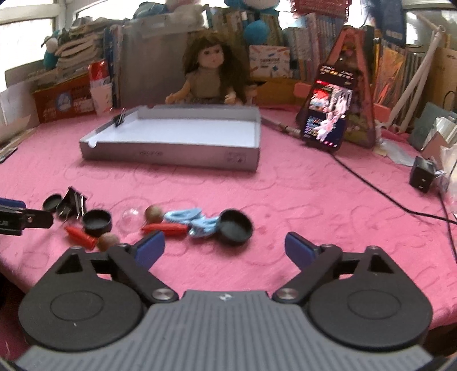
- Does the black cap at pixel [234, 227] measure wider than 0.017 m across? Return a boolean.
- true
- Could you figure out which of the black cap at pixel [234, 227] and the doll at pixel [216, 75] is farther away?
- My answer is the doll.
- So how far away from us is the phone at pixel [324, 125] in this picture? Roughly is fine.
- The camera is 0.35 m from the phone at pixel [324, 125].
